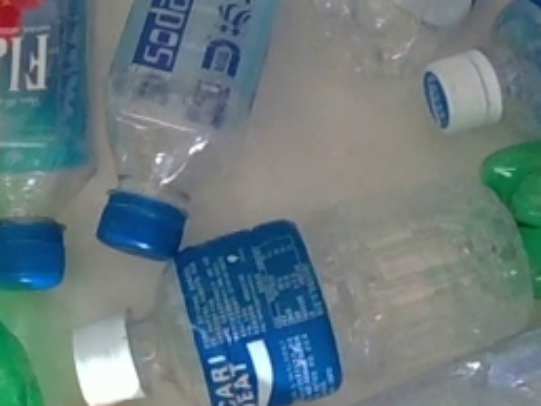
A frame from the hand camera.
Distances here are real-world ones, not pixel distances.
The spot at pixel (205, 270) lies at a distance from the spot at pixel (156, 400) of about 7 centimetres.
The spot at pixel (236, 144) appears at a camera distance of 36 centimetres.
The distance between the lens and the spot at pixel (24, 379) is 30 centimetres.
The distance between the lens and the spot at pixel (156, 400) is 33 centimetres.
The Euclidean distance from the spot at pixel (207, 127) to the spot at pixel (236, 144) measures 5 centimetres.
